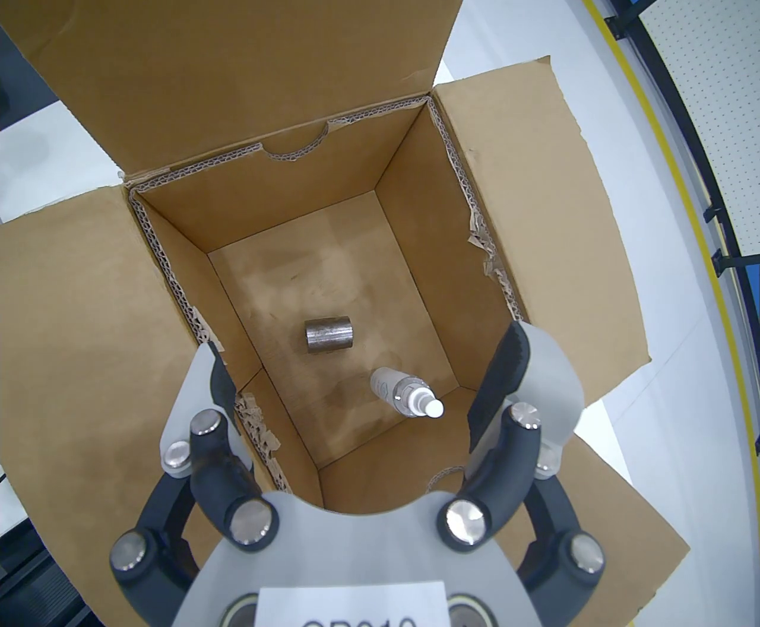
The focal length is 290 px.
Check whether the width of the metal cylinder seen at (x=329, y=335) is under 7 cm.
Yes
Given the spray bottle seen at (x=404, y=395) and the metal cylinder seen at (x=329, y=335), return the one closer to the camera.
The spray bottle
